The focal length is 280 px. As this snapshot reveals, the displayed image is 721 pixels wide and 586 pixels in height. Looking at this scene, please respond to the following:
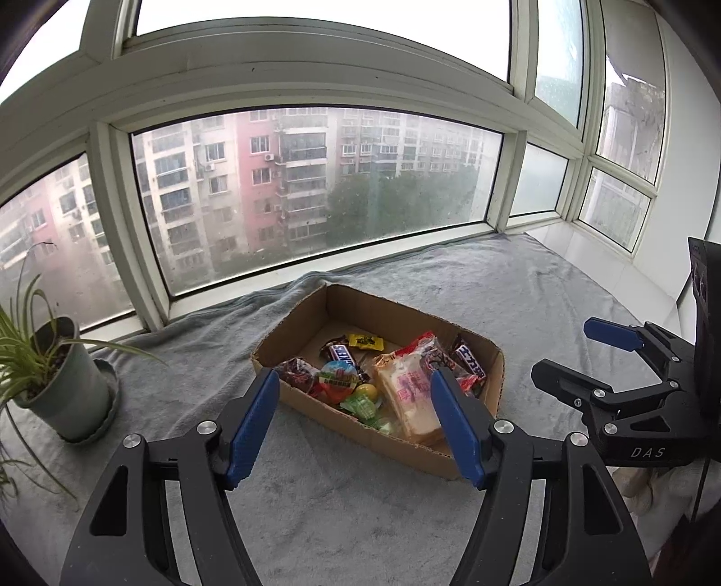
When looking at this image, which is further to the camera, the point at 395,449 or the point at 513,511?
the point at 395,449

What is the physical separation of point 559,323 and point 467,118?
462 millimetres

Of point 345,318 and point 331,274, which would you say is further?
point 331,274

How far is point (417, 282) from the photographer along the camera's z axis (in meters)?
0.509

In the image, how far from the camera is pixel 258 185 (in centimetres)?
38.4

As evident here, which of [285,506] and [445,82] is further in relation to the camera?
[445,82]

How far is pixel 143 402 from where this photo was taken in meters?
0.265

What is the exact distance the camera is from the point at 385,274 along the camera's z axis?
523 mm

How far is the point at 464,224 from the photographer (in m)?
0.711

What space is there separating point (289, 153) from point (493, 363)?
41.7 cm

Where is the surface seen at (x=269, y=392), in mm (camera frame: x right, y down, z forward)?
(-34, 37, 103)

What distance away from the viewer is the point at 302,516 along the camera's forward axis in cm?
19.7

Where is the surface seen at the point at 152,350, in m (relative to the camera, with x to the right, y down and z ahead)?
(-0.306, 0.077, 0.334)

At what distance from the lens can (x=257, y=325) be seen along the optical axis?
0.396m

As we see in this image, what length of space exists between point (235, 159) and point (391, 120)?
282 mm

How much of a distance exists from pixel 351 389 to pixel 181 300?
1.057 feet

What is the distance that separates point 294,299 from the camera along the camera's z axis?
0.437 metres
